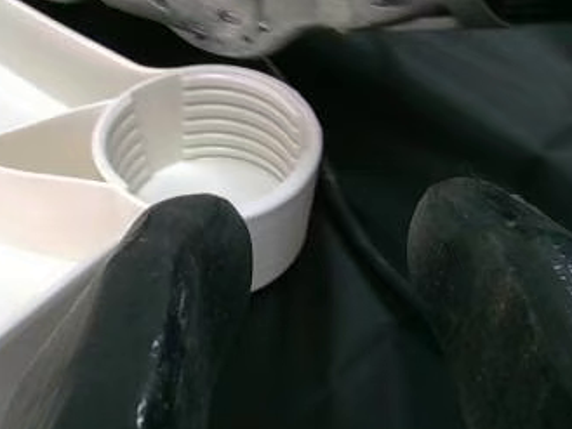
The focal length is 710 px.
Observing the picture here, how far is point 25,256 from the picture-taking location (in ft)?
0.618

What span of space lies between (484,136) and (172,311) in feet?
0.623

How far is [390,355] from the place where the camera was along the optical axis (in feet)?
0.610

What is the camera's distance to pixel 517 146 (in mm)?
236

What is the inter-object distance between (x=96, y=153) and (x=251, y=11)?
0.054 meters

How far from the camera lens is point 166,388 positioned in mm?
61

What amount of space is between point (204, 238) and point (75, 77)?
0.476ft

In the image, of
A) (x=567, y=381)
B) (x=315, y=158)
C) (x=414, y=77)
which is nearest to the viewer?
(x=567, y=381)

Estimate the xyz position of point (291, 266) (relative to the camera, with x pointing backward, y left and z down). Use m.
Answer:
(-0.201, -0.002, 0.014)

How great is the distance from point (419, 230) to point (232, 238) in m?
0.028

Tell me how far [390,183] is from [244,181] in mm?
53

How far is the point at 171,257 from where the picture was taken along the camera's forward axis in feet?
0.248

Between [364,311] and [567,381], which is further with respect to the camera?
[364,311]

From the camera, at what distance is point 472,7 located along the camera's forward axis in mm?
150

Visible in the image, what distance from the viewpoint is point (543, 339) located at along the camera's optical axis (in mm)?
66

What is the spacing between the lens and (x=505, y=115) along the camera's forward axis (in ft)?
0.802

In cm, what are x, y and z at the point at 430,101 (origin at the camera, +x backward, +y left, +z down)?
(-24.7, -5.1, -4.0)

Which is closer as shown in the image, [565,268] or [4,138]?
[565,268]

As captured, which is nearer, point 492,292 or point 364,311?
point 492,292

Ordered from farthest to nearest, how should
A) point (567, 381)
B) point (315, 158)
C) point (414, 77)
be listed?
point (414, 77) > point (315, 158) > point (567, 381)

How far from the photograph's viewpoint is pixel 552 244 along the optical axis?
0.246 feet

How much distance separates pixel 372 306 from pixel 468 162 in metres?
0.066

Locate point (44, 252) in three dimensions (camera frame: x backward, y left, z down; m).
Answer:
(-0.187, 0.064, 0.010)
